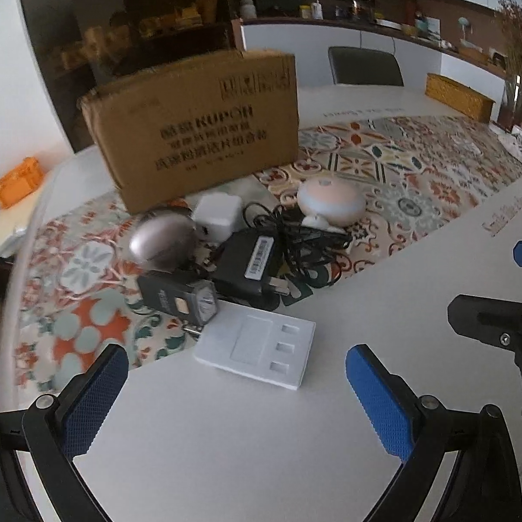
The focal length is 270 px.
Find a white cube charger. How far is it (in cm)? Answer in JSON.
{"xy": [216, 216], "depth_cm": 23.4}
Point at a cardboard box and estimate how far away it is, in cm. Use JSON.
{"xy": [180, 128], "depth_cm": 23.7}
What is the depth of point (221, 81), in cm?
21.2
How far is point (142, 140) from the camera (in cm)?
23.0
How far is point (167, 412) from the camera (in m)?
0.161
